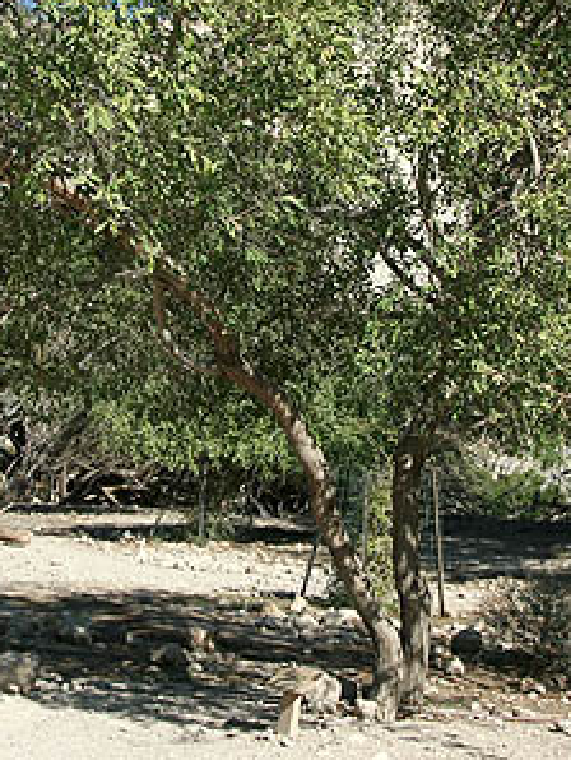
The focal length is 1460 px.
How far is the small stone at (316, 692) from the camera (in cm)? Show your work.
Endpoints: (283, 689), (342, 689)
Real size: about 36.9 cm
Size in the image = 342 - 283 = 59 px
Depth = focal length * real size / size in the image = 1460 * 36.9 / 59 = 913.1 cm
